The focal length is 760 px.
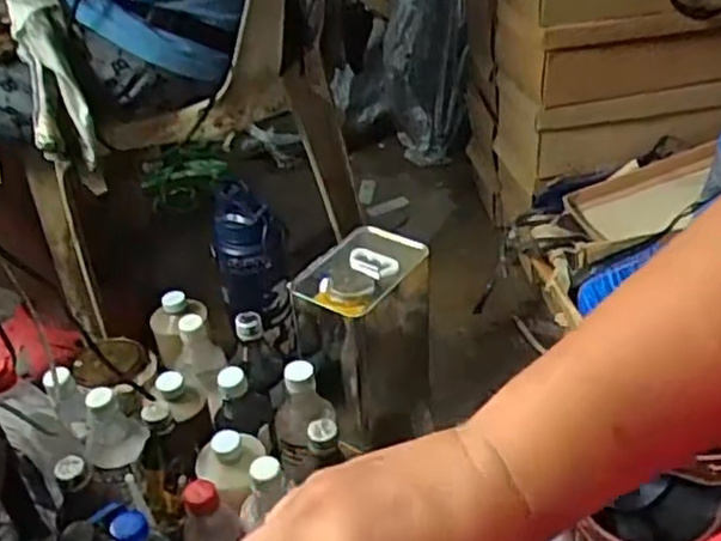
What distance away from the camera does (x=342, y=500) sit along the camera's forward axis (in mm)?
278

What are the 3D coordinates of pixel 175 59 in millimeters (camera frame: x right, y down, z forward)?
(-205, -233, 840)

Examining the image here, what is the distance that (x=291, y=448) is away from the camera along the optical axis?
2.781 feet

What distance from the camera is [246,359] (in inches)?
35.18

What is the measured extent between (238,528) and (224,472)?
0.064m

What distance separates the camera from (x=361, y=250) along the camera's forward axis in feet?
3.005

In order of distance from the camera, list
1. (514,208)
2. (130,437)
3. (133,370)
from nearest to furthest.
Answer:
(130,437)
(133,370)
(514,208)

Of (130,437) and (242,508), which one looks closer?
(242,508)

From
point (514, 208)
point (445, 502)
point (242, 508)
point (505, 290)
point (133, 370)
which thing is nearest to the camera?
point (445, 502)

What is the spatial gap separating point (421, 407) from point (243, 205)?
380 mm

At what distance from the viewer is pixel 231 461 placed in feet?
2.566

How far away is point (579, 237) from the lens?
1021 millimetres

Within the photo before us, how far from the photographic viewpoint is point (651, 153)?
1082 millimetres

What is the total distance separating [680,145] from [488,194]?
331 millimetres

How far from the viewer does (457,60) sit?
4.996 feet

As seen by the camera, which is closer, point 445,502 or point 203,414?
point 445,502

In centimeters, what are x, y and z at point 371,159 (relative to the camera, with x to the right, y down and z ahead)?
(2.2, -22.6, 155.2)

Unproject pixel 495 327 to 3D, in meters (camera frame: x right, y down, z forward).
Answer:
(0.196, 0.082, 1.103)

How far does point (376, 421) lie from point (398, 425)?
1.56 inches

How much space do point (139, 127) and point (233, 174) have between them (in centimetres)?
68.9

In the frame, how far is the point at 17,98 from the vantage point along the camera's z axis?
2.689 feet

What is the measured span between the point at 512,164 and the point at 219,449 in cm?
57.0

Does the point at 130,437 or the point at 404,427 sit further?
the point at 404,427
